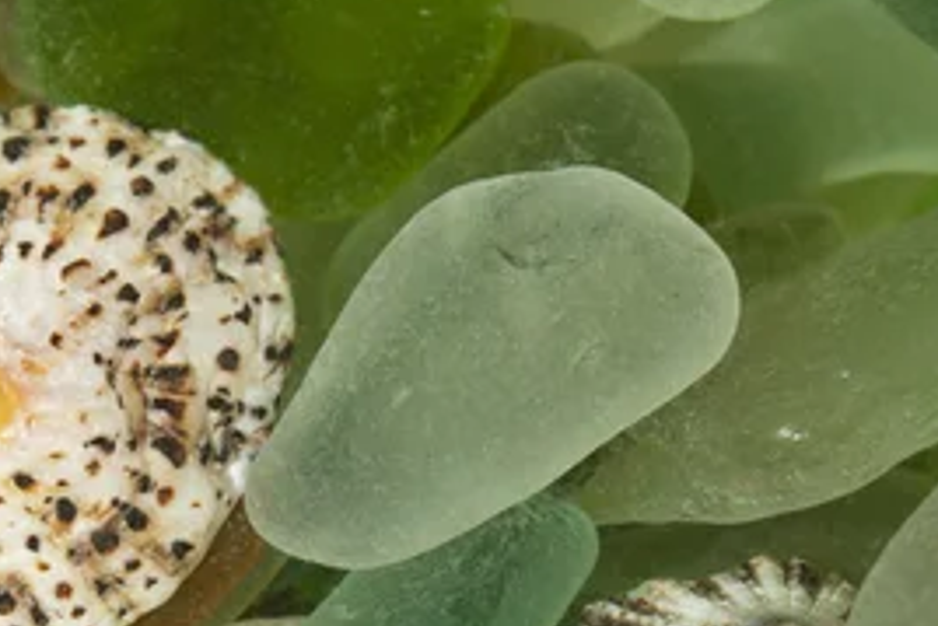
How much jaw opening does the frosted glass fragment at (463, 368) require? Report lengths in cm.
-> 1.1 centimeters.
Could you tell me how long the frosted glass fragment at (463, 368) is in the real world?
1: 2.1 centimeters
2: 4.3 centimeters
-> 1
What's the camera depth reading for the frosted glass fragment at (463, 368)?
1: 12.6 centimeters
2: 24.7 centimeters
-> 1
